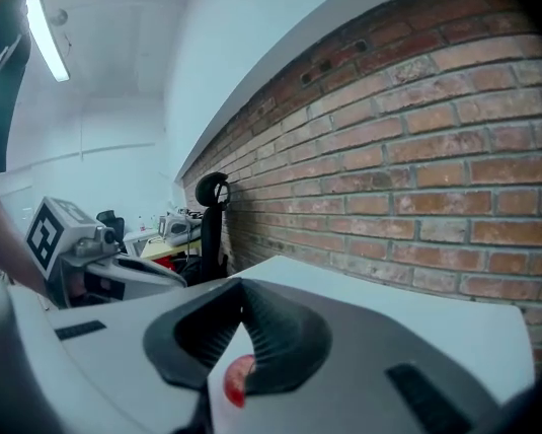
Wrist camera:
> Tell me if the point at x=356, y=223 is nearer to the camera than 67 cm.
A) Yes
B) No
A
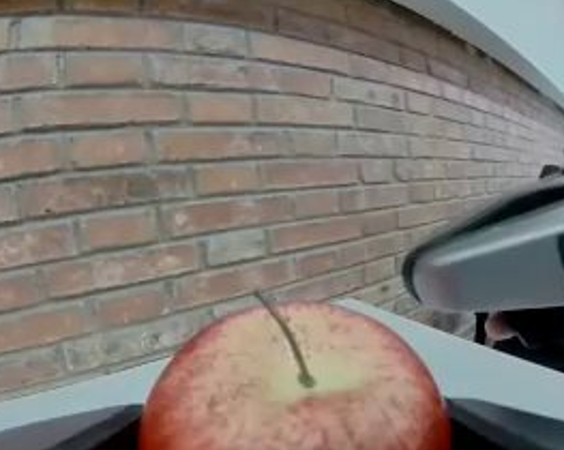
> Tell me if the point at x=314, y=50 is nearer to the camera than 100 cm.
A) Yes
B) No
A
